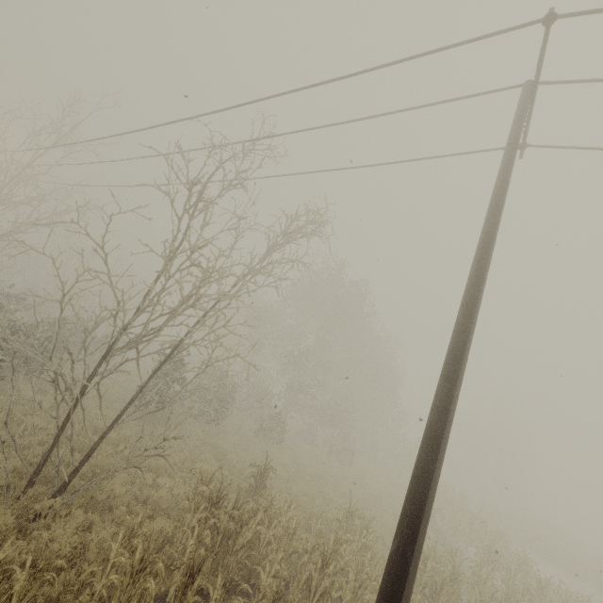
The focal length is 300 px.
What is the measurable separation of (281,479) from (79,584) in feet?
37.4

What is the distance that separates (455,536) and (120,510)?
62.9 feet

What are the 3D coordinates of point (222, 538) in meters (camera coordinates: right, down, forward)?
(-1.86, 5.60, 7.13)

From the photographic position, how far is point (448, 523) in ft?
64.8

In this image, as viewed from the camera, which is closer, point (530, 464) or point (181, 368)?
point (181, 368)

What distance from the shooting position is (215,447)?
614 inches

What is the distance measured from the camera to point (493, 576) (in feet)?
38.2

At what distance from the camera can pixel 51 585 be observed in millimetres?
5289

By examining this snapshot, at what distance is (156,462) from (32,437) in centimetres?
385

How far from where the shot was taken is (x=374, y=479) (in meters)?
24.7

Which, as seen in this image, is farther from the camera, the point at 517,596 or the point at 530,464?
the point at 530,464

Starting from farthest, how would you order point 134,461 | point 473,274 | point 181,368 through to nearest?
1. point 181,368
2. point 134,461
3. point 473,274

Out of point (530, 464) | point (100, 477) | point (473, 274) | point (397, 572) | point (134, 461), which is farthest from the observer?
point (530, 464)

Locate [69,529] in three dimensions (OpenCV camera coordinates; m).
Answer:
(-4.47, 4.38, 5.80)

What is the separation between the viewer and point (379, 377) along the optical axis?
33.7 m

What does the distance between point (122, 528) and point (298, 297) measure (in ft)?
86.8

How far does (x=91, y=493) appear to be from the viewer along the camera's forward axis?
723 cm

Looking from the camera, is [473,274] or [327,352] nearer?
[473,274]

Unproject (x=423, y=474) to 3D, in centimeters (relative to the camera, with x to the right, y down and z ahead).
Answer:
(162, 229, 399)

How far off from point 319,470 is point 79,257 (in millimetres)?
28428
